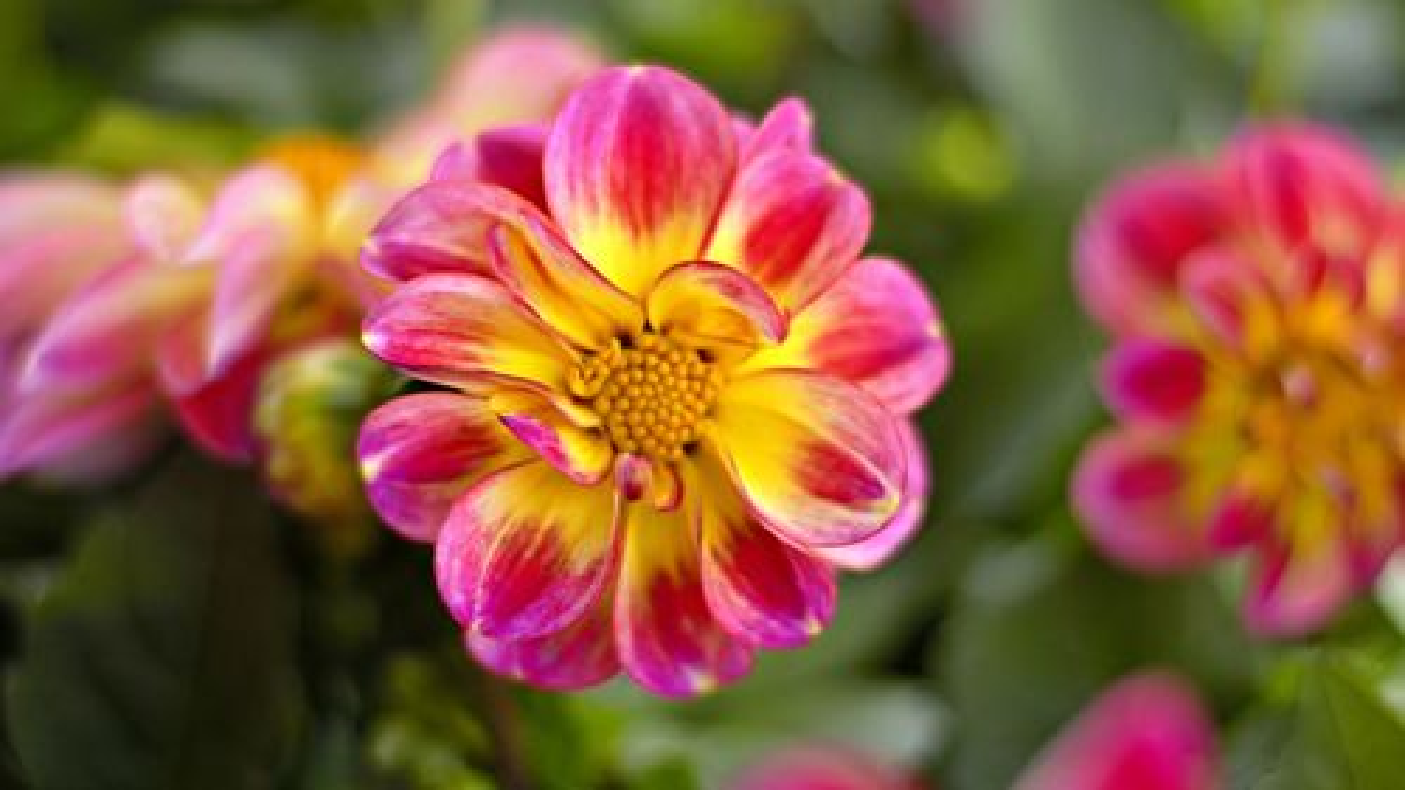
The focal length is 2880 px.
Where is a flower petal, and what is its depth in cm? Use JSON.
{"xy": [501, 254], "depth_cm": 33.6}
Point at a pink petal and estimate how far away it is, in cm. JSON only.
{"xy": [639, 172], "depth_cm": 34.6}
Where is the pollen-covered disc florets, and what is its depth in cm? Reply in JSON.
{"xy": [650, 395], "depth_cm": 35.0}
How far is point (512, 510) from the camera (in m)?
0.338
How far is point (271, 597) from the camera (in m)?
0.402
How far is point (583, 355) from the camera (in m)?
0.354
